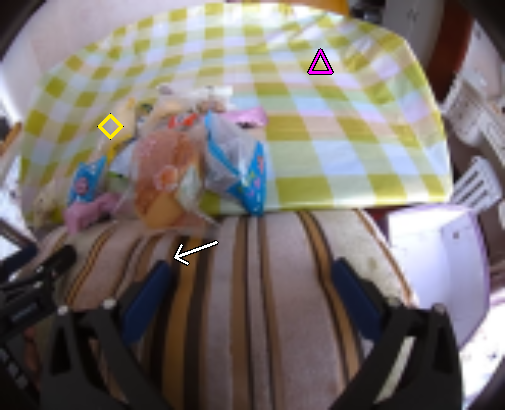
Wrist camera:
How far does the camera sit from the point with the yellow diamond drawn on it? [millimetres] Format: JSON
{"value_mm": 180}
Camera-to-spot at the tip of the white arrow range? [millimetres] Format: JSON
{"value_mm": 116}
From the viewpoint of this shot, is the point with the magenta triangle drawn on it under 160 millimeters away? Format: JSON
{"value": false}
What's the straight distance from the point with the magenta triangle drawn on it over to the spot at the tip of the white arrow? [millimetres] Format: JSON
{"value_mm": 484}
